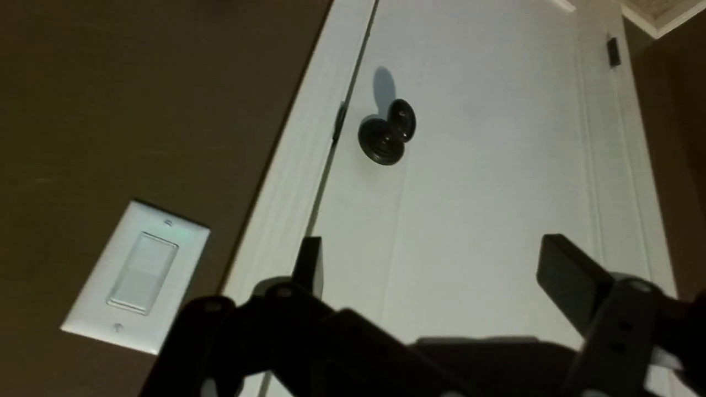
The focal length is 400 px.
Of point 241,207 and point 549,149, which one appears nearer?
point 241,207

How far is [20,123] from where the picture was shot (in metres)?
0.36

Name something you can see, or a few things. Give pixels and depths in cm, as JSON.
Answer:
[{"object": "dark knob", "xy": [385, 133], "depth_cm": 52.6}, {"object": "rocker", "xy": [142, 273], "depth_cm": 35.3}]

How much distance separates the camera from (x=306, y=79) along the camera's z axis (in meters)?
0.53

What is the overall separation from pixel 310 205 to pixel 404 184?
5.59 inches

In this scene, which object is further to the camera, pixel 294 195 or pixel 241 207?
pixel 294 195

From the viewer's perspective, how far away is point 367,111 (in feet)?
1.83

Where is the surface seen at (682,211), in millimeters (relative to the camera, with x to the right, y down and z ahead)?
(666, 22, 828)

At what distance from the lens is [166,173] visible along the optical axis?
0.40 metres

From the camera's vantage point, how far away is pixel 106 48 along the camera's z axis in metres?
0.42

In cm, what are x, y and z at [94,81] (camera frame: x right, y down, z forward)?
(-26.0, -11.8, 40.2)

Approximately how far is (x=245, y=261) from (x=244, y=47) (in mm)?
272

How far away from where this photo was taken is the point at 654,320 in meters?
0.10

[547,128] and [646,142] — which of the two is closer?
[547,128]

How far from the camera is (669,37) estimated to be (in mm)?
1085

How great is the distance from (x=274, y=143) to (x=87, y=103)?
185 millimetres

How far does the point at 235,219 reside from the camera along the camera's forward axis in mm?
414

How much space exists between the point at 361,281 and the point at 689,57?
1.11 metres
